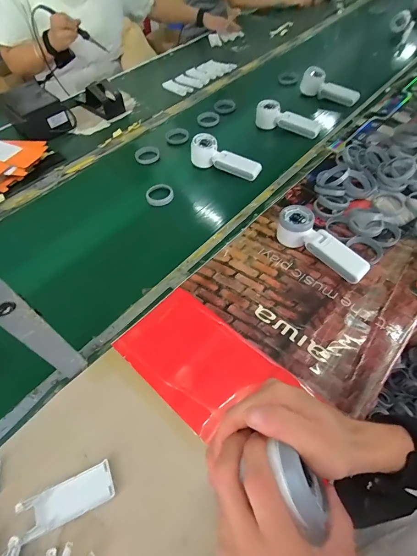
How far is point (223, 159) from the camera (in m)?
0.681
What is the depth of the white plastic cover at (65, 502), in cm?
34.9
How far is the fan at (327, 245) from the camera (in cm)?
52.9
